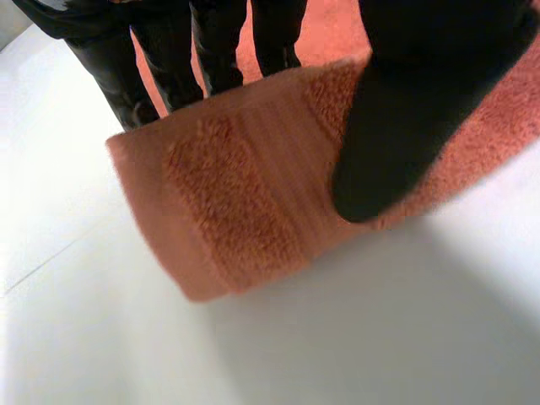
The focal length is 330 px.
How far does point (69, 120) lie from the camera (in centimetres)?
32.8

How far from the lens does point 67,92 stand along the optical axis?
0.362 metres

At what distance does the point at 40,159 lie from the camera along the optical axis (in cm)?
31.2

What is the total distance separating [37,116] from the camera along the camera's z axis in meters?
0.363

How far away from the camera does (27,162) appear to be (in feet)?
1.050

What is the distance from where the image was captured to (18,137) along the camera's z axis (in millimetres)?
355

